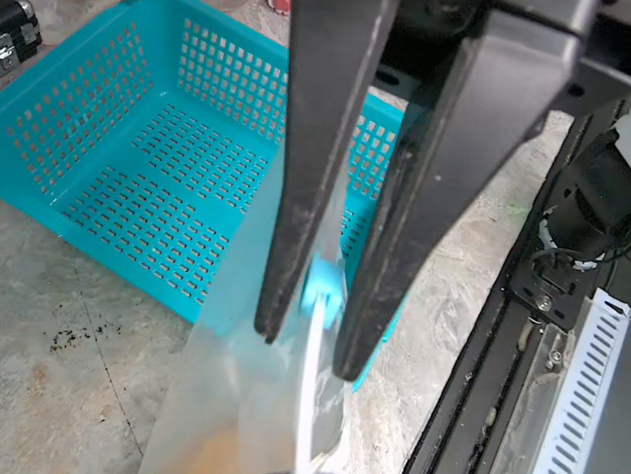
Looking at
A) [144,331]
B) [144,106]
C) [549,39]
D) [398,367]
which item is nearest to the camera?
[549,39]

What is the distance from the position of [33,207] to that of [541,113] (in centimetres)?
36.8

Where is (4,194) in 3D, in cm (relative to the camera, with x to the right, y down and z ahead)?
(-23.1, -3.0, 36.9)

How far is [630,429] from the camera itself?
1.643ft

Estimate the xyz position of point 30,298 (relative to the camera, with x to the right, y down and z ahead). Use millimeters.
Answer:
(-247, 48, 437)

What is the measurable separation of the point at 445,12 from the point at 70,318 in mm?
422

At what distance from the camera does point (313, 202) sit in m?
0.108

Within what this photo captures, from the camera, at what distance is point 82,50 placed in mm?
444

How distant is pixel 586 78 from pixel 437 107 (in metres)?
0.040

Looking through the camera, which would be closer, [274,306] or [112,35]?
[274,306]

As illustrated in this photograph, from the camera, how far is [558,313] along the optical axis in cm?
53.3

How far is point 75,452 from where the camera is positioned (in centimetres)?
39.5

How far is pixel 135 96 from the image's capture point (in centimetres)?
52.8

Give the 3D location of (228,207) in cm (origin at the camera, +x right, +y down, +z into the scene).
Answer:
(-9.0, -2.9, 51.6)

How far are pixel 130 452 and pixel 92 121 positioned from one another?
0.286m

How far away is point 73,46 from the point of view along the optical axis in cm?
43.9

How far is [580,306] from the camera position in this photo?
0.541 metres

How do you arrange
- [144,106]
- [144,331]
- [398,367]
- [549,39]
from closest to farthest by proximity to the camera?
[549,39], [144,331], [398,367], [144,106]

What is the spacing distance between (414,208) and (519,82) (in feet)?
0.101

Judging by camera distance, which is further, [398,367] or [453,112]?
[398,367]

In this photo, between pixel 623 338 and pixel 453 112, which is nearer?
pixel 453 112

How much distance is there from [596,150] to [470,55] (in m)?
0.443

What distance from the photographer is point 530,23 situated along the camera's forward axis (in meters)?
0.099
